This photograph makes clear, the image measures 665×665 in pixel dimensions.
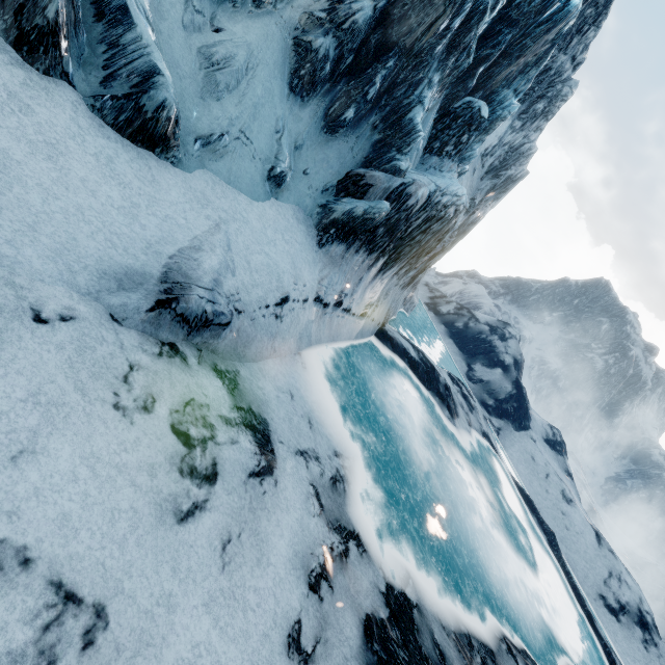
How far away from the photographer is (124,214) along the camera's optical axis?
4.89m

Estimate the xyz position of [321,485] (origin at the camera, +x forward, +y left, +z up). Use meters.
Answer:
(6.34, 0.21, -2.92)

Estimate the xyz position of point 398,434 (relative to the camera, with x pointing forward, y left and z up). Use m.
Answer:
(12.02, -2.39, -3.70)

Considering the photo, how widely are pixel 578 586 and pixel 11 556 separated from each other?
28.4 m

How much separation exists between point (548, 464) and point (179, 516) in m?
34.2

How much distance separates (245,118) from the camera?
690cm

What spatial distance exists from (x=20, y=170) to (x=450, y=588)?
1229 cm

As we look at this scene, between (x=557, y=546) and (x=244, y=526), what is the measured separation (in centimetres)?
2609

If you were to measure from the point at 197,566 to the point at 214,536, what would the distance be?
35cm

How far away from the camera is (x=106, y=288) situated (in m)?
4.39

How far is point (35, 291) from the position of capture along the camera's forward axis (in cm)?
372

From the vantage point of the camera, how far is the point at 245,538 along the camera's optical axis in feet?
14.1

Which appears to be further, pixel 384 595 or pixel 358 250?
pixel 358 250

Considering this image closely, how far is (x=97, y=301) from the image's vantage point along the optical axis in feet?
13.9

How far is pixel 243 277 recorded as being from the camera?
6629 mm

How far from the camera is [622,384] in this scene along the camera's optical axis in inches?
2721

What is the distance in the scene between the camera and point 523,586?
46.2 ft

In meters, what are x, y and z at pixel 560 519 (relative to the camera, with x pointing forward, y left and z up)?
(25.81, -17.71, -14.48)

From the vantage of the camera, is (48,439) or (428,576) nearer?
(48,439)

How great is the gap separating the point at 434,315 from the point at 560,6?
27.9 metres

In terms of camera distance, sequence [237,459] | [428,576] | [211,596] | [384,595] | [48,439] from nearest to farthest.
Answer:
[48,439] → [211,596] → [237,459] → [384,595] → [428,576]

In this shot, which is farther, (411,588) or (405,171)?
(405,171)

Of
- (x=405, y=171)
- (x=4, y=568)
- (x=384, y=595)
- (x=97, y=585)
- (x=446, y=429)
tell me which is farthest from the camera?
(x=446, y=429)
